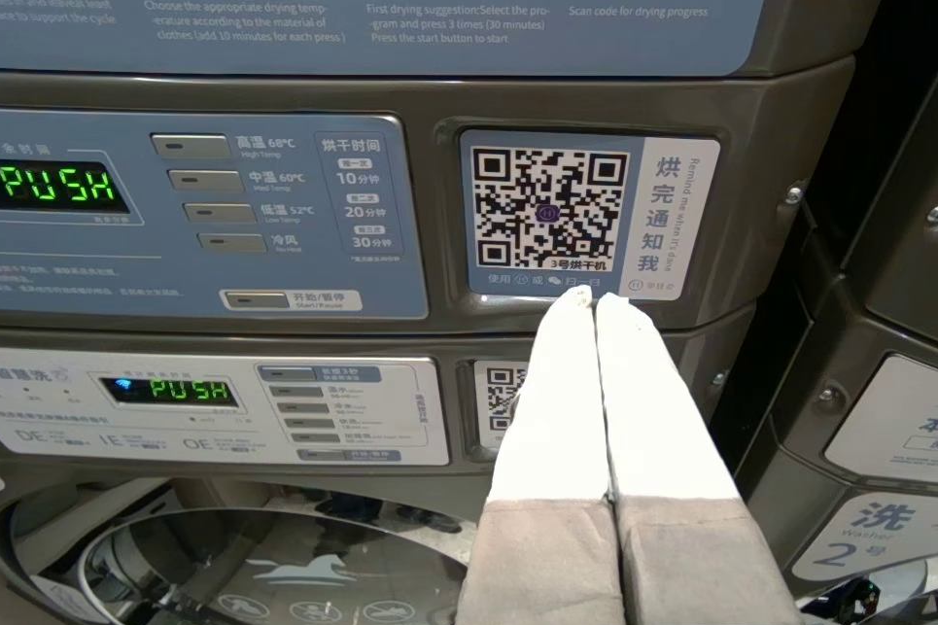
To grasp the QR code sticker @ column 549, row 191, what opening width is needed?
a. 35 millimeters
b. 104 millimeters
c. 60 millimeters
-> c
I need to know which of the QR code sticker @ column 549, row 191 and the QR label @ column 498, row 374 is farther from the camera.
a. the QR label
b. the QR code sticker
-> a
